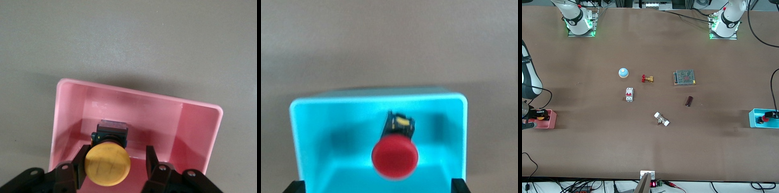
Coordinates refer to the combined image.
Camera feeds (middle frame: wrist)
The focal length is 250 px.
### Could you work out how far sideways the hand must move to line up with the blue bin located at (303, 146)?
Should be 2.8 inches to the left.

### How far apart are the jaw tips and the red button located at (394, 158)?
1.5 inches, roughly.

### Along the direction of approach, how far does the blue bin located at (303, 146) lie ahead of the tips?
The blue bin located at (303, 146) is 2.1 inches ahead.

